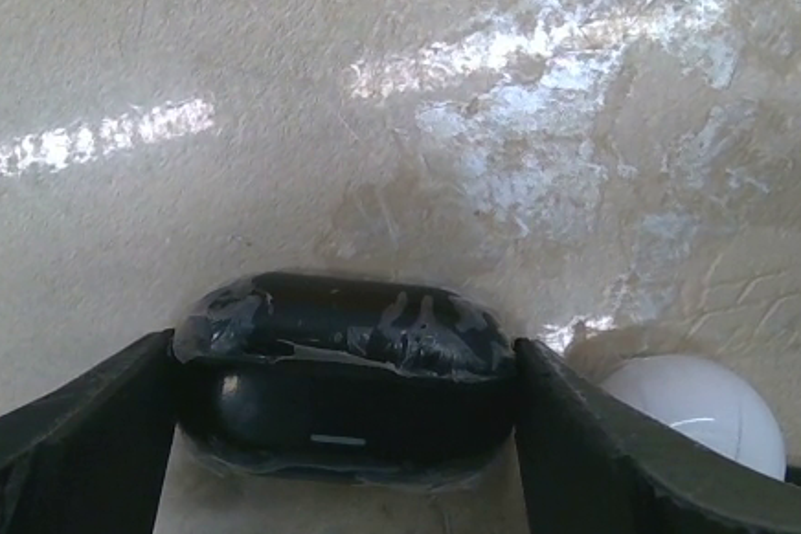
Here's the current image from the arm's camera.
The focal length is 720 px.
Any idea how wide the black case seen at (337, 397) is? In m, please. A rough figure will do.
0.04 meters
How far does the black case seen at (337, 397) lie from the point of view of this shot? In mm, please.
124 millimeters
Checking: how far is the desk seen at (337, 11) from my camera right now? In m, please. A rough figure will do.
0.15 meters
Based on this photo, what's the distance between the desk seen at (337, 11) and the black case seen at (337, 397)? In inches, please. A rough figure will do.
3 inches
